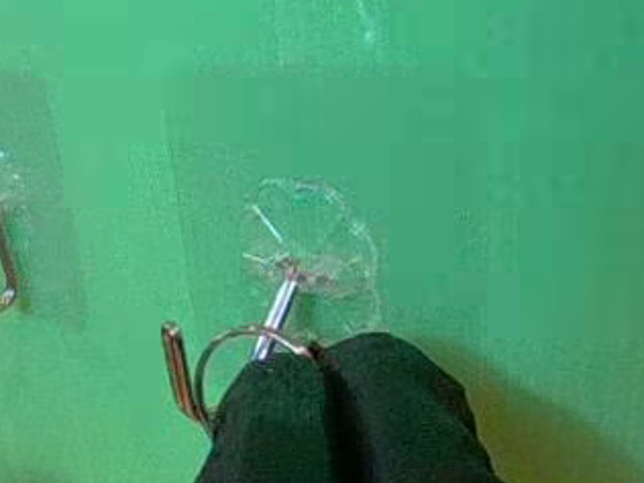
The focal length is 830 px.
Q1. Which sits further from the lens, point 127,471 or the hook @ 282,306?
A1. Point 127,471.

Q2. Which sits further from the lens, point 433,298 or point 80,433?
A2. Point 80,433.

Q3. Which sits further from the lens, point 125,294 or point 563,170?
A3. Point 125,294.

Q4. Please estimate how far point 157,451 lies from point 125,294.
A4. ~3.3 centimeters.

Q5. what is distance of point 157,451 to the camera
A5. ~15.7 centimeters.

